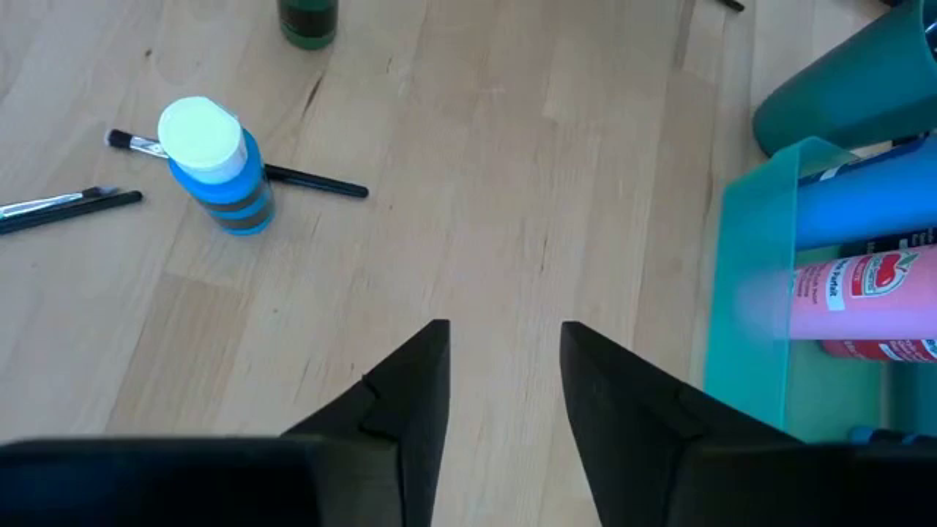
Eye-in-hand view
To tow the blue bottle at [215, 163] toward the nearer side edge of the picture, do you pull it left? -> Yes.
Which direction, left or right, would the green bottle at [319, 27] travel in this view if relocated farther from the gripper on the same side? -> Left.
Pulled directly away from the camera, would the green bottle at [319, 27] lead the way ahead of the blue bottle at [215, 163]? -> Yes.
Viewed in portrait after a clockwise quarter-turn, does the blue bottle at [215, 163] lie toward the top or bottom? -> Top.
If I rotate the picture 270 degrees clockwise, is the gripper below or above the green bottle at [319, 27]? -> Above.
